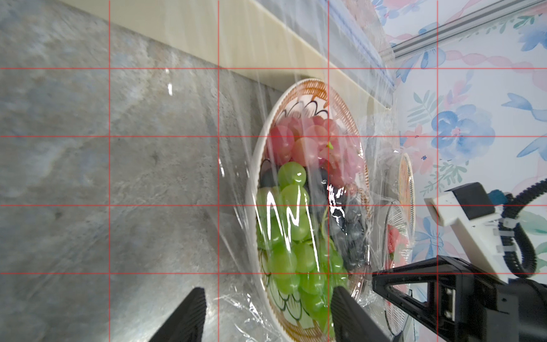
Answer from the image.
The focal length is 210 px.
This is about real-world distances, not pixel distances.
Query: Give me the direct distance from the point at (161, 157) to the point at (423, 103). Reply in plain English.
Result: About 80.0 cm apart.
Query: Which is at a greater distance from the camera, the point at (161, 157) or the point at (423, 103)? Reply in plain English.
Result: The point at (423, 103) is the farther one.
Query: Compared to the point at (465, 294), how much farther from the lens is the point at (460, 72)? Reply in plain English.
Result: Depth difference is 42.9 cm.
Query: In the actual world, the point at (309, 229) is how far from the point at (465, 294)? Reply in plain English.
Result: Around 17.8 cm, point to point.
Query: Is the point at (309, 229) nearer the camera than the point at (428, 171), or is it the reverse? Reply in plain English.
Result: Going with the point at (309, 229).
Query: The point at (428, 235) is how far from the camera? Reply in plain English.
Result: Depth: 65.1 cm.
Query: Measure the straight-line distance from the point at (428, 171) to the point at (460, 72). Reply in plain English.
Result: Estimated: 28.1 cm.
